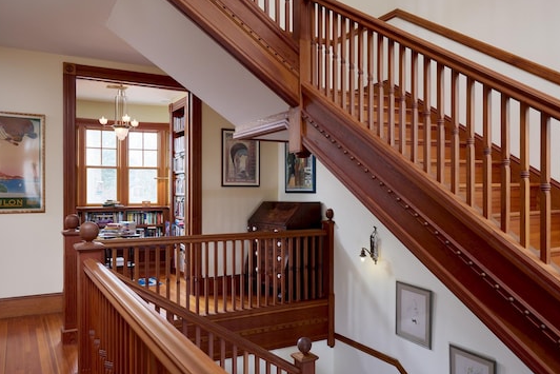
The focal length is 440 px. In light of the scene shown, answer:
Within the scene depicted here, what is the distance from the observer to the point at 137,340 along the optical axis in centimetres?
149

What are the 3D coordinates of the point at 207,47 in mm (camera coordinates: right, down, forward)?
(-538, -1035, 3261)

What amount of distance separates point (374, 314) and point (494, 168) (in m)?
2.21

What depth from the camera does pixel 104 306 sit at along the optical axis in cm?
204

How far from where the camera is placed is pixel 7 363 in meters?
3.28

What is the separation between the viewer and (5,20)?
403 cm

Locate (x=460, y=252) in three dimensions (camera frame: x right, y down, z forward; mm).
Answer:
(868, 314, 2094)

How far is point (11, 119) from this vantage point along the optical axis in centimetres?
472

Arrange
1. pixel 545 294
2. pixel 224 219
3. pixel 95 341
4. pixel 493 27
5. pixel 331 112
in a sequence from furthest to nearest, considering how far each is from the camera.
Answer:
pixel 224 219 → pixel 493 27 → pixel 331 112 → pixel 95 341 → pixel 545 294

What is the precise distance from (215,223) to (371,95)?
3.58 m

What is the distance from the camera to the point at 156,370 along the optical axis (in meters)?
1.32

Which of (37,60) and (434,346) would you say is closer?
(434,346)

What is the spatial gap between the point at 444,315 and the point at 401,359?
0.75 meters

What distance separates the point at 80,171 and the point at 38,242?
340cm

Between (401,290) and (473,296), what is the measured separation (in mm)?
2363

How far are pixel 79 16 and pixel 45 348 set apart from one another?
2.91m

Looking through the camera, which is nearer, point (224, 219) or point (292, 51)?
point (292, 51)

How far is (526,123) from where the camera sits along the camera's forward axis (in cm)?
184

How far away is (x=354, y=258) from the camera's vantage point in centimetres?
491

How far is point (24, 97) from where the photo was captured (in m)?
4.78

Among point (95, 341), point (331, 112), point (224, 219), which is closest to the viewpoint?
point (95, 341)

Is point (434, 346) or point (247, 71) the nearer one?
point (247, 71)

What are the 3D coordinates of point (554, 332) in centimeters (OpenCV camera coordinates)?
(111, 59, 176)
